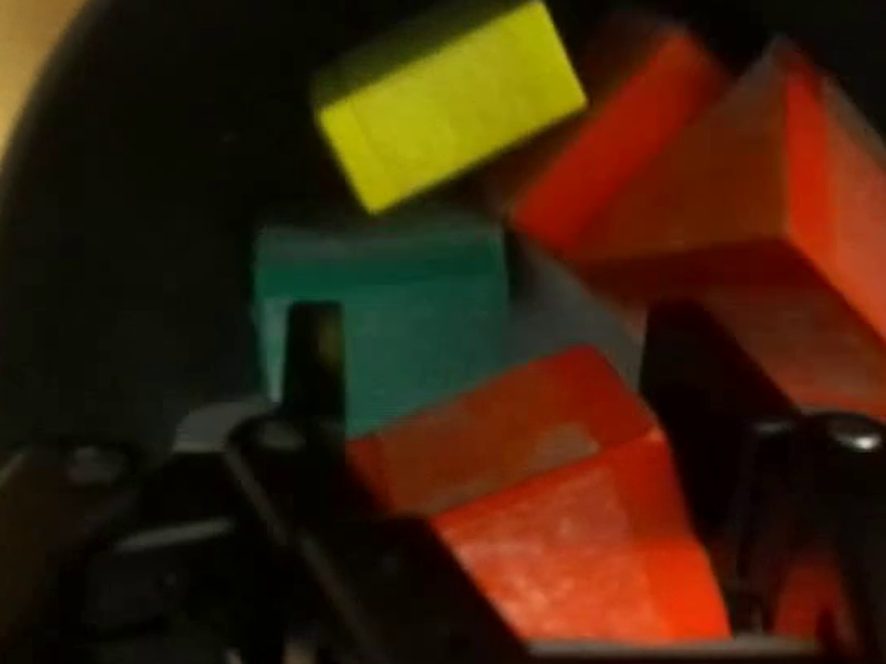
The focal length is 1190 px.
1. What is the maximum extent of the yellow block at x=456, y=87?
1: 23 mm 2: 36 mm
2
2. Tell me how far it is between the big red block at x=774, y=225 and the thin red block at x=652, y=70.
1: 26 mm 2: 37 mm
2
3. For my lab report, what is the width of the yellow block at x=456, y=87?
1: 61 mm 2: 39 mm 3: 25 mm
3
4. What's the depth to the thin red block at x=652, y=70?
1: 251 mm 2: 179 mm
2
